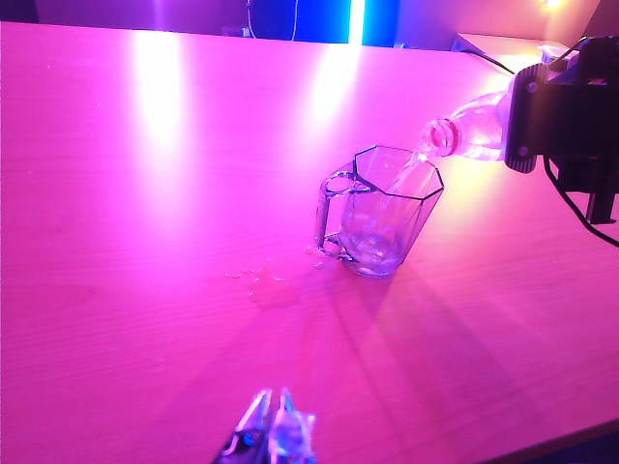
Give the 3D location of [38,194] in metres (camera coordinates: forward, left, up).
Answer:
(0.426, 0.270, 0.037)

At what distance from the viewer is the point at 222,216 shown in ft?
1.477

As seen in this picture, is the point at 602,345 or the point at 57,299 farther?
the point at 602,345

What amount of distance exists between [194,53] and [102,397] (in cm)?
62.3

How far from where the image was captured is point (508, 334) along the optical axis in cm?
39.5

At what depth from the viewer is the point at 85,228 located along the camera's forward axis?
1.324 feet

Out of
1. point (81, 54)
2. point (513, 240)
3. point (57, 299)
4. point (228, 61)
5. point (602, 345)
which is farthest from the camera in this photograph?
point (228, 61)

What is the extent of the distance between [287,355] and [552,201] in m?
0.436

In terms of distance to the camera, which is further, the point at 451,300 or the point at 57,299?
the point at 451,300

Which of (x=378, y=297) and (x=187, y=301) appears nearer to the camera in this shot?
(x=187, y=301)

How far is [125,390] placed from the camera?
0.299 meters

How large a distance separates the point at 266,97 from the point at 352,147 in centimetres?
17.1

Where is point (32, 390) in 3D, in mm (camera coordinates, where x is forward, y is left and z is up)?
(289, 187, -103)

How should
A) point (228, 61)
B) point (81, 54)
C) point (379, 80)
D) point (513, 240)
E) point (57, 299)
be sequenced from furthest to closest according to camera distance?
point (379, 80)
point (228, 61)
point (81, 54)
point (513, 240)
point (57, 299)

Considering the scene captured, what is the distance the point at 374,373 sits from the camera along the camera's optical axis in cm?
34.1

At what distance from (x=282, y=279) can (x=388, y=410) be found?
0.468 ft

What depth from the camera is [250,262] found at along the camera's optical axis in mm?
407

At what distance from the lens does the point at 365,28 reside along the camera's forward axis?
54.11 inches

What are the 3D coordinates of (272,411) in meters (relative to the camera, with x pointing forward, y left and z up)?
(0.306, 0.031, -0.124)

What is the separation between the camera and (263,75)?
2.408ft

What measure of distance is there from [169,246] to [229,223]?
0.065 m

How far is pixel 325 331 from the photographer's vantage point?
0.363m

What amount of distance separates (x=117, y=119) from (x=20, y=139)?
109mm
